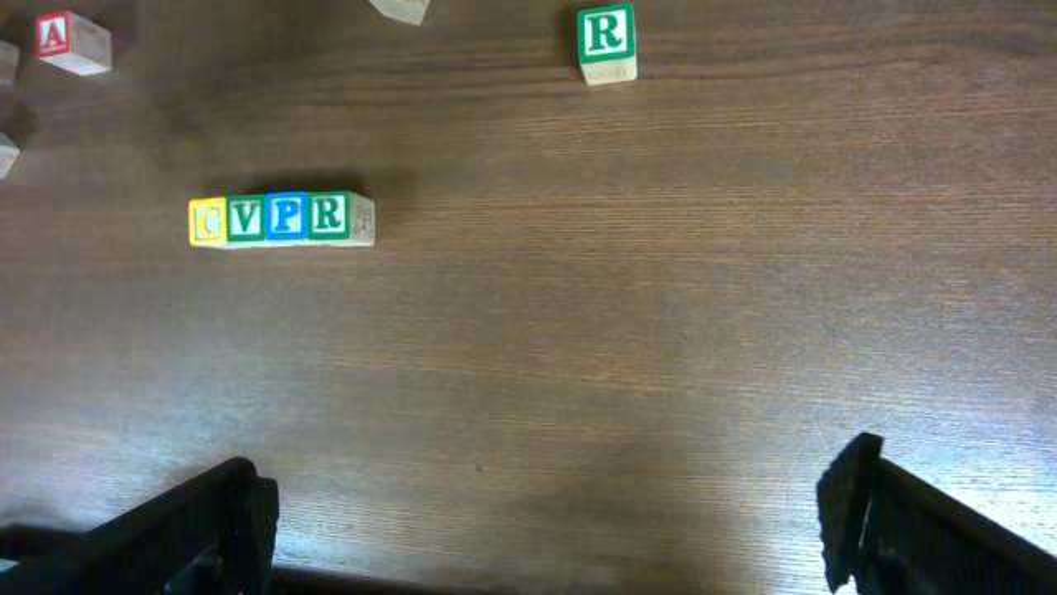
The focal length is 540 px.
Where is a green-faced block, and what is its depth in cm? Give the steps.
Location: (332, 204)
Opposite edges: (330, 192), (330, 240)
Span in pixels = 240 − 192 = 48 px
Physical span ≈ 3.0 cm
Distance = focal length × physical span / span in pixels = 540 × 3.0 / 48 = 33.8 cm
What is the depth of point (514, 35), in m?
0.335
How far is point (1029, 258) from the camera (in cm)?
27.2
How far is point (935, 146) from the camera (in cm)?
28.2
